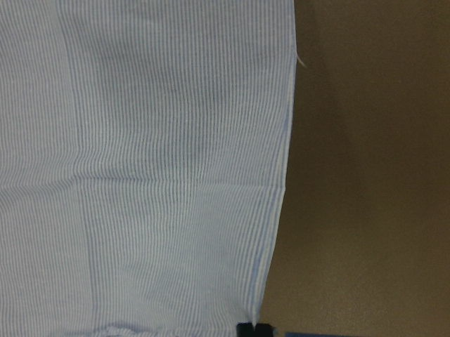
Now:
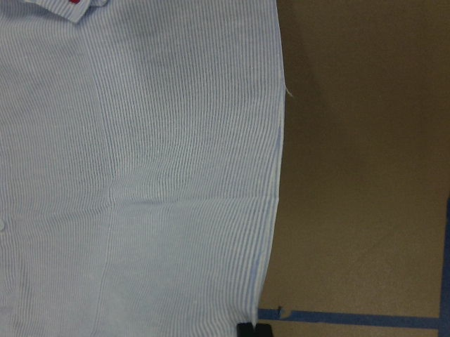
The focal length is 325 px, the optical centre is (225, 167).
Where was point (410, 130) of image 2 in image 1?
[430, 121]
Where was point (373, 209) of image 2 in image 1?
[385, 212]
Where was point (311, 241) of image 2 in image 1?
[313, 248]
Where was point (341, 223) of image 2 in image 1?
[348, 228]
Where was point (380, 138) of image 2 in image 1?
[396, 130]
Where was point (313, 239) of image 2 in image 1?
[315, 246]
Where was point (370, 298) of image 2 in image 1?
[378, 317]
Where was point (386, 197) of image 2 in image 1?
[401, 198]
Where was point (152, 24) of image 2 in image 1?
out of view
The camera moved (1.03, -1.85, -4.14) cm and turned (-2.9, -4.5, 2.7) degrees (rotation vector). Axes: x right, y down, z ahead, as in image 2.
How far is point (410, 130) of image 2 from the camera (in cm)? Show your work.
Match in image 1: (430, 121)
Lens distortion: small
Corrected for the turn = (430, 121) rotated by (2.9, 4.5, -2.7) degrees = (467, 90)
Disparity in x = 467 − 410 = 57 px
Pixels from centre = 467 − 225 = 242 px
Depth = (focal length × move right − pixels from centre × move ahead) / disparity = (325 × 1.03 − 242 × (-4.14)) / 57 = (334.75 − (-1001.88)) / 57 = 1336.63 / 57 = 23.4 cm
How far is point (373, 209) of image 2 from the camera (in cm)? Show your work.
Match in image 1: (385, 212)
Lens distortion: small
Corrected for the turn = (385, 212) rotated by (2.9, 4.5, -2.7) degrees = (419, 188)
Disparity in x = 419 − 373 = 46 px
Pixels from centre = 419 − 225 = 194 px
Depth = (focal length × move right − pixels from centre × move ahead) / disparity = (325 × 1.03 − 194 × (-4.14)) / 46 = (334.75 − (-803.16)) / 46 = 1137.91 / 46 = 24.7 cm
